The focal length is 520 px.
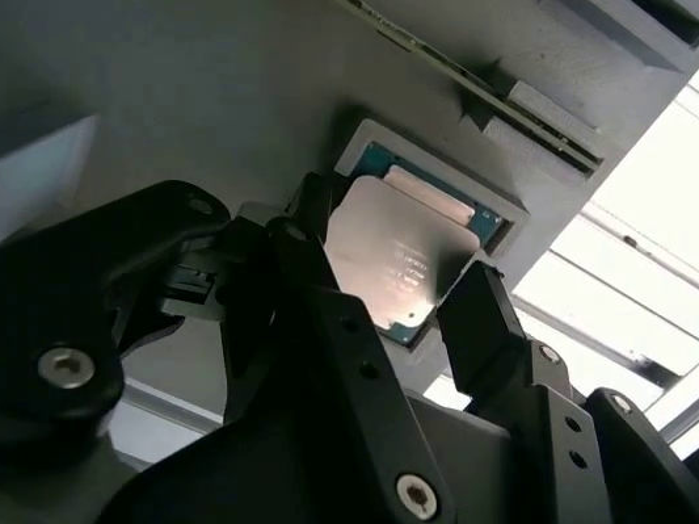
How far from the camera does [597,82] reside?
0.14 meters

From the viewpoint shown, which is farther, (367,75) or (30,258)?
(367,75)

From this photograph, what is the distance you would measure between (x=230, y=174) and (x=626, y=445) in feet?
0.42

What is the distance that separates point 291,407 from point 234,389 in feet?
0.10

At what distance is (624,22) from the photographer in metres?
0.12

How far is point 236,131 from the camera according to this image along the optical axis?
0.509 ft

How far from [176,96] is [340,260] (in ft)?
0.22

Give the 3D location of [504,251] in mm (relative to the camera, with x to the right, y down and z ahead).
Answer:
(48, -3, 158)

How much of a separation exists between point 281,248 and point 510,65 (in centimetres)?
8.7

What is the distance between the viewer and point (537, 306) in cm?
18.8

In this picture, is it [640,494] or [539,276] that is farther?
[539,276]

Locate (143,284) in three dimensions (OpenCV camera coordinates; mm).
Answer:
(-38, 4, 96)

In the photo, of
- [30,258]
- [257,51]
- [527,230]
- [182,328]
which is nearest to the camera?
[30,258]

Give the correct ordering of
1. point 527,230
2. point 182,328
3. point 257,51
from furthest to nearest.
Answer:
point 182,328
point 527,230
point 257,51

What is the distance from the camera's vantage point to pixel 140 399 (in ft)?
0.71

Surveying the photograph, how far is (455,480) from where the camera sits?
0.07m

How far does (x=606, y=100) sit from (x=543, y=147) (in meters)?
0.03

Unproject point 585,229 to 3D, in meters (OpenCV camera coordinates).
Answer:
(0.080, -0.011, 0.173)

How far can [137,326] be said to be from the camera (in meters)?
0.10

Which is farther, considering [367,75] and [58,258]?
[367,75]

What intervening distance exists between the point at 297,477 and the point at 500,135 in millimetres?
97

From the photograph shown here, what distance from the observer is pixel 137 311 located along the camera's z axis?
0.10m

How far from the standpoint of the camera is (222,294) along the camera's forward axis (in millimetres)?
108
